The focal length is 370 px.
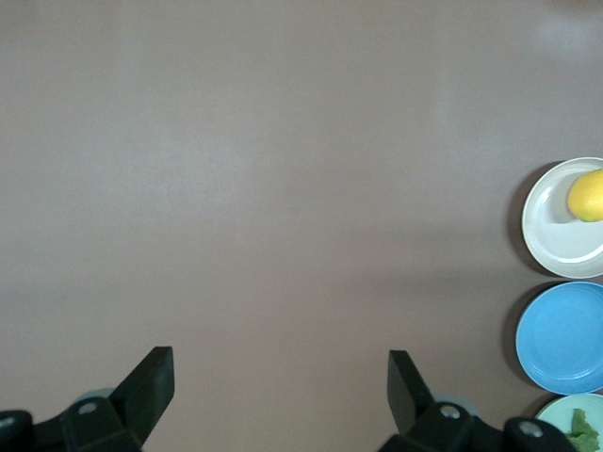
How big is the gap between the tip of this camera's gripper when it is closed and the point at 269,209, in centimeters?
45.4

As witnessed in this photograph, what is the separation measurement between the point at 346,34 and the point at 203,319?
52.5 centimetres

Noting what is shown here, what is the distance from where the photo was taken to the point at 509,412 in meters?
0.628

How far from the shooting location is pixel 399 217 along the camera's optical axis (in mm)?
607

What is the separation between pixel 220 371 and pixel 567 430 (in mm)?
599

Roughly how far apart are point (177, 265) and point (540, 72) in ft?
2.225

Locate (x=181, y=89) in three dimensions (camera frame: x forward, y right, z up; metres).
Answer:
(0.588, -0.199, 0.227)

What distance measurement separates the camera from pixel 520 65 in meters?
0.591

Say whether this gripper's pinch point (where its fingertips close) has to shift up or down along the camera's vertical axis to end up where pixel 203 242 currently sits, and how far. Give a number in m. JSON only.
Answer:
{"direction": "up", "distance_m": 0.042}

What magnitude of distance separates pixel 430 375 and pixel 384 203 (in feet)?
1.001

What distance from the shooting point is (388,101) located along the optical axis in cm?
59.3

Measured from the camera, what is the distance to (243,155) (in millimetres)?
597

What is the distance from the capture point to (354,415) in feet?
2.056

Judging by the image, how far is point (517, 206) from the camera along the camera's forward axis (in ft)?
1.988

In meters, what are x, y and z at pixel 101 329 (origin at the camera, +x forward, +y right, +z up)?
(0.615, -0.345, -0.168)

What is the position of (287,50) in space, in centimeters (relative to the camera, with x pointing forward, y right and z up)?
(58.5, -2.7, 29.0)

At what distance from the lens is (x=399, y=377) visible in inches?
5.20

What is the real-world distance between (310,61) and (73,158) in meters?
0.420

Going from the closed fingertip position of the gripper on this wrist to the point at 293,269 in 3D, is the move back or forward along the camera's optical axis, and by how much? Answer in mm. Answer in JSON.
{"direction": "forward", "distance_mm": 447}

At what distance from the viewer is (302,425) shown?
2.061 ft

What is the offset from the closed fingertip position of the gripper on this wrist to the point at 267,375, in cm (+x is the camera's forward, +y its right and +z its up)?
(45.8, -5.4, -18.6)

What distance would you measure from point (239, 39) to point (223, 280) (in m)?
0.394
